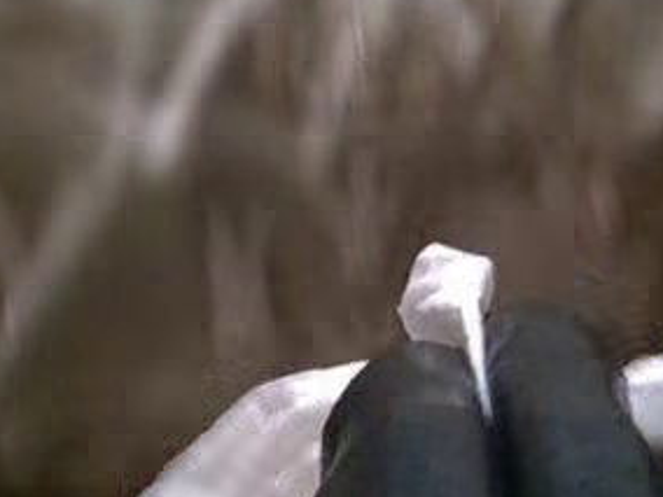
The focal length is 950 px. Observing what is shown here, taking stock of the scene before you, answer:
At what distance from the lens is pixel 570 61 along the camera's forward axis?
0.880 feet

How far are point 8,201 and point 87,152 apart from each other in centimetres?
3.3

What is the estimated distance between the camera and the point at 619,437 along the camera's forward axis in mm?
65

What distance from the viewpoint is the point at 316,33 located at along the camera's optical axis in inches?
10.33

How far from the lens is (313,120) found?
0.901ft

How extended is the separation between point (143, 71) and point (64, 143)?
0.032 meters

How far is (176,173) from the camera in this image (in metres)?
0.283

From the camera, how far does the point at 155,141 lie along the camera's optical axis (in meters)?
0.271

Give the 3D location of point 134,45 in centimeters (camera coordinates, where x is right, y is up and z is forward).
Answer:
(-5.1, 5.4, 25.9)

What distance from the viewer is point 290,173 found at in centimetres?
28.8

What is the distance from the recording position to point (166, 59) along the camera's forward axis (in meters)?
0.261

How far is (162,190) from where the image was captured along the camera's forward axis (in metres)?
0.288

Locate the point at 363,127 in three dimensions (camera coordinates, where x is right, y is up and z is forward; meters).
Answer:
(0.010, 0.036, 0.279)

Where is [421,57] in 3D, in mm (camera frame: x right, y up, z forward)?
(26, 54, 268)
